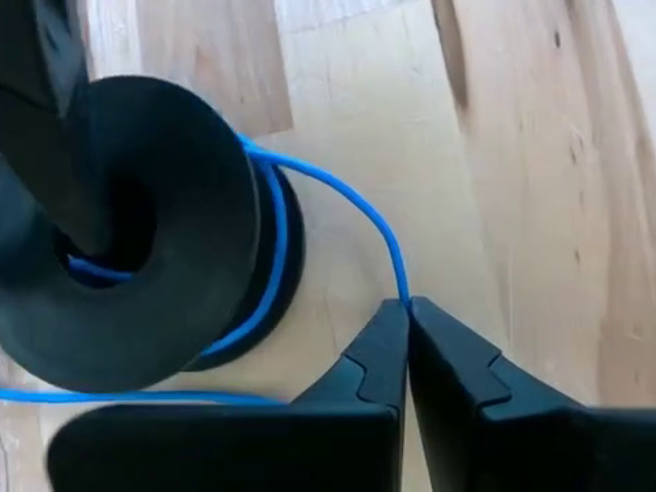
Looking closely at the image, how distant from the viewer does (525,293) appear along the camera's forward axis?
4.07 inches

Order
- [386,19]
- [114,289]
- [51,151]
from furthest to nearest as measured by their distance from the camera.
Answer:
[386,19] → [114,289] → [51,151]

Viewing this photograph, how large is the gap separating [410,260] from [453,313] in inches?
0.66

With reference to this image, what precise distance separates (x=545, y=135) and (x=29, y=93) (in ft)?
0.35

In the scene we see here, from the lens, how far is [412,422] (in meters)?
0.11

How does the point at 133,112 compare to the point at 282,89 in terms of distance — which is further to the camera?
the point at 282,89

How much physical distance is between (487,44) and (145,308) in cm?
10.5

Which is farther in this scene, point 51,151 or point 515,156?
point 515,156

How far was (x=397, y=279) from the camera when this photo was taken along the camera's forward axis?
0.11 m

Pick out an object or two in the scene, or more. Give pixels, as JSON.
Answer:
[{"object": "blue wire", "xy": [398, 286]}]

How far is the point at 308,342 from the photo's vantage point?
4.52 inches

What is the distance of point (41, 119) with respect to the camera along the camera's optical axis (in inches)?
2.80

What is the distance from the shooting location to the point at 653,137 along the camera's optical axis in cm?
10.0

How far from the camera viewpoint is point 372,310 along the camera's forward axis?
0.11 meters

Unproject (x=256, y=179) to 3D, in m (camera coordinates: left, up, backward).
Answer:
(0.015, 0.014, -0.097)

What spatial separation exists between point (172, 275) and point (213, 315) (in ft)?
0.04

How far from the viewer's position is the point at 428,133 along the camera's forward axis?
0.11m

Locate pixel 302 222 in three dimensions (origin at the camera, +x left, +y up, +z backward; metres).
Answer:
(0.007, 0.006, -0.119)
